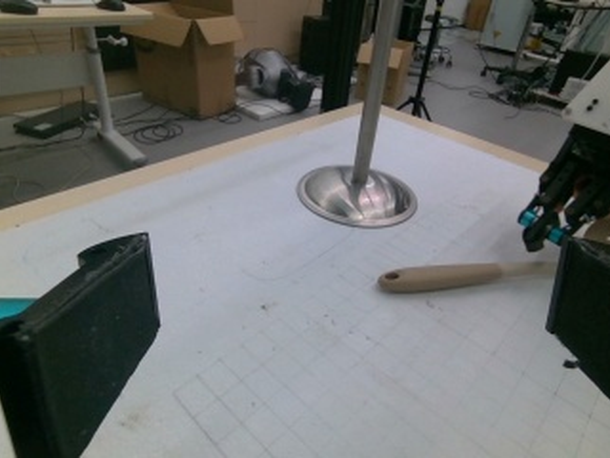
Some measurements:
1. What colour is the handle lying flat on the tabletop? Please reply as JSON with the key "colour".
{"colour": "beige"}
2. I'd like to know the distance between the surface at (31, 252) and the surface at (515, 86). Tell me briefly.
Roughly 377.7cm.
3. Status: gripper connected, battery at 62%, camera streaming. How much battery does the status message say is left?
62%
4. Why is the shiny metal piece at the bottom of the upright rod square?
It isn't square; the metal piece at the bottom of the rod is round.
5. Is the spoon seen at (450, 277) more than 60cm from where the picture was taken?
nope
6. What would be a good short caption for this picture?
Robot workspace with utensils on a table
7. Say whether the surface at (515, 86) is located less than 260cm from the camera that shot this.
nope
